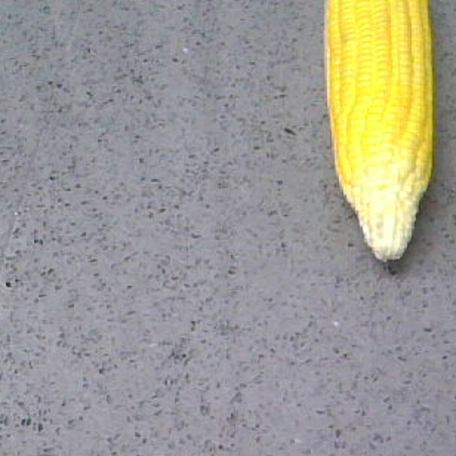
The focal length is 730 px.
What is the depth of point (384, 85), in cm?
31.8
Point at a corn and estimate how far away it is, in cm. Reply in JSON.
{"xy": [381, 91], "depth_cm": 31.6}
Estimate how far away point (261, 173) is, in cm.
35.0
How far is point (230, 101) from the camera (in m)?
0.38
